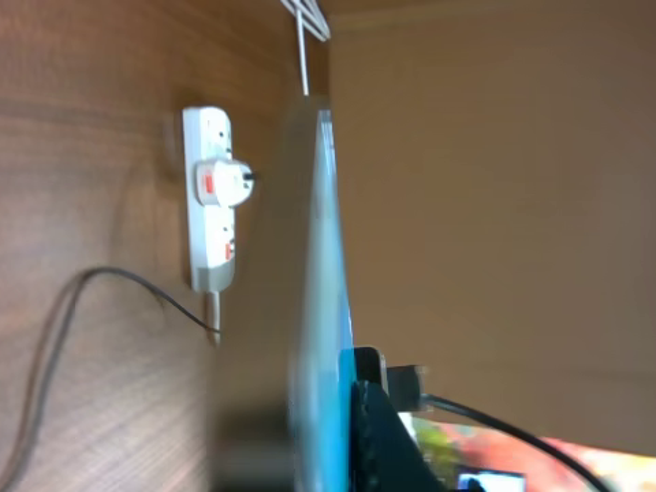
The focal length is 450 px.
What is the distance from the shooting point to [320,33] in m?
0.763

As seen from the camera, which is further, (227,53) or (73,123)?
(227,53)

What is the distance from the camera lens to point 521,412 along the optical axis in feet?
2.675

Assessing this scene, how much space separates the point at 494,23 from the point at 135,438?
0.777 meters

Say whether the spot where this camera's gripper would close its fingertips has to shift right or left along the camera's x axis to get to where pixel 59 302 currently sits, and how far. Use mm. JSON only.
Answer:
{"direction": "left", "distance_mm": 216}

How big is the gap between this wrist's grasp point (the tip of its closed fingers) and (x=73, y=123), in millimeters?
361

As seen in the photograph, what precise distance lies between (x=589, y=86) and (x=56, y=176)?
2.444 ft

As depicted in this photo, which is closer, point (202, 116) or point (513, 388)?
point (202, 116)

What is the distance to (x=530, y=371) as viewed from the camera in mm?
793

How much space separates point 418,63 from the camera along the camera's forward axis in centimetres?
77.6

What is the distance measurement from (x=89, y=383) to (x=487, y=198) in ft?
2.146

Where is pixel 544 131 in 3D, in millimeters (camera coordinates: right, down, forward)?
(360, -190, 725)

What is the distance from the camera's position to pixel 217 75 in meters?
0.529

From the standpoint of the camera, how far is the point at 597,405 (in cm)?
76.0

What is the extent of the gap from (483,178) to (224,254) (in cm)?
48.3

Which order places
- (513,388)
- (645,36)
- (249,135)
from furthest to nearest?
(513,388)
(645,36)
(249,135)

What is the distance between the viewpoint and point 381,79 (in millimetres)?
805

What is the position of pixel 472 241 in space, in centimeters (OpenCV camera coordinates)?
(26.1, -0.9, 79.5)

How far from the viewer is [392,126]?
2.666ft

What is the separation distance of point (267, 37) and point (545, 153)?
1.584ft

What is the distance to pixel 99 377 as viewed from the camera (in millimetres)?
394

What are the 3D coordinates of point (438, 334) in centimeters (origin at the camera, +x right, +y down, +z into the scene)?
(21.3, 17.0, 85.1)

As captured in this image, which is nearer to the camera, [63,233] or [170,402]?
[63,233]

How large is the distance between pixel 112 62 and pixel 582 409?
87.3 cm

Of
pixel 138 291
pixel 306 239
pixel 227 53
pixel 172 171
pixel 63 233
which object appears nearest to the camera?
pixel 306 239

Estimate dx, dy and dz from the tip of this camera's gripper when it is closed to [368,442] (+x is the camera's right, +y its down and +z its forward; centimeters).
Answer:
(0.5, -0.4, -2.7)

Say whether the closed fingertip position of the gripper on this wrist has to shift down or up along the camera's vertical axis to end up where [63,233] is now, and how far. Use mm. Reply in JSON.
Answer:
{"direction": "up", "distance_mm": 44}
